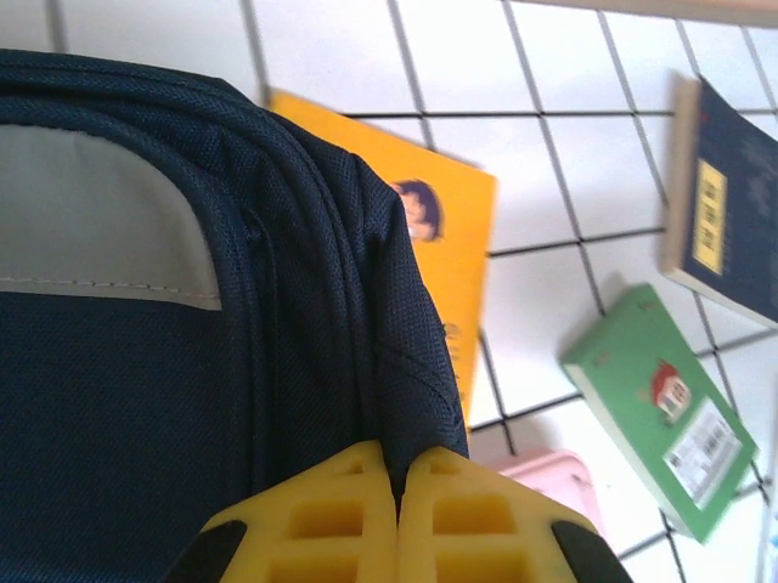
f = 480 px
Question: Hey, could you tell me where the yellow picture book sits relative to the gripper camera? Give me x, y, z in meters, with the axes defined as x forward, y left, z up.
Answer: 0.288, -0.036, 0.060

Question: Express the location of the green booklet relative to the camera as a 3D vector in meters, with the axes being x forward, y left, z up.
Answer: 0.308, -0.164, -0.055

